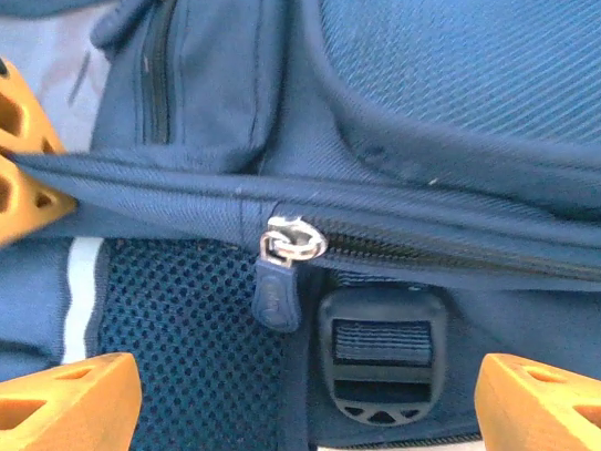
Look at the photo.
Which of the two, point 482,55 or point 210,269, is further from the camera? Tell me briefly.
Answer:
Depth comparison of point 482,55 and point 210,269: the farther is point 210,269.
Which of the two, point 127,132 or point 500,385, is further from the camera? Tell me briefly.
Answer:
Depth comparison of point 127,132 and point 500,385: the farther is point 127,132.
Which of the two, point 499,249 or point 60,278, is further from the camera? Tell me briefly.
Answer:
Depth comparison of point 499,249 and point 60,278: the farther is point 60,278.
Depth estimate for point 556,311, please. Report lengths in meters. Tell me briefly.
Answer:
Point 556,311 sits 0.12m from the camera.
